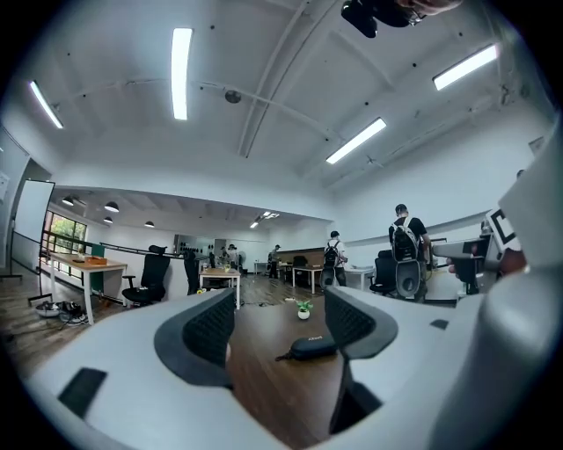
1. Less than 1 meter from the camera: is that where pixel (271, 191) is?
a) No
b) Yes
a
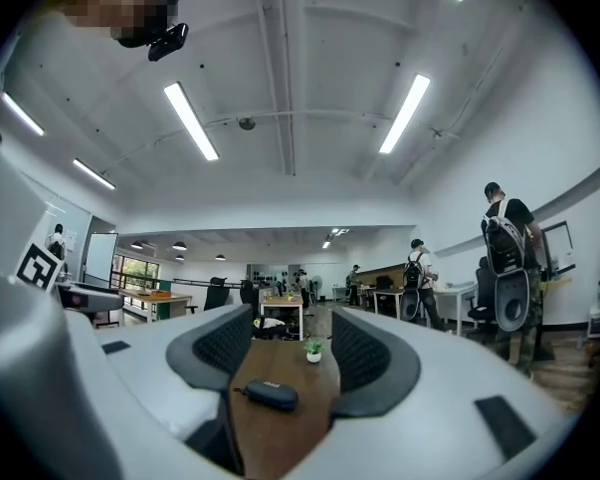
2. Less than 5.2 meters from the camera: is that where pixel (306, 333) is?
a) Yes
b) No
a
